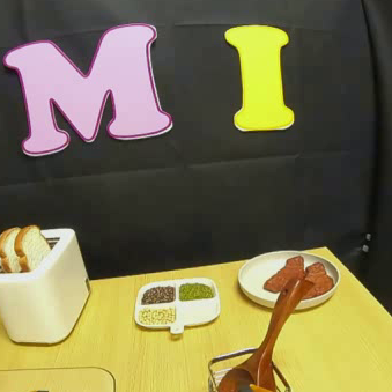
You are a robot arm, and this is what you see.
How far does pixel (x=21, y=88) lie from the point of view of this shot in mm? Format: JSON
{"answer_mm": 766}

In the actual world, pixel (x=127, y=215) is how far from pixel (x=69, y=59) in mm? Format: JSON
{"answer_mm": 452}

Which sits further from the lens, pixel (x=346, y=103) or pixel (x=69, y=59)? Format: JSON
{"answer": "pixel (x=346, y=103)"}

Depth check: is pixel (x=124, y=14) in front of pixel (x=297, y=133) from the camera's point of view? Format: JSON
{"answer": true}

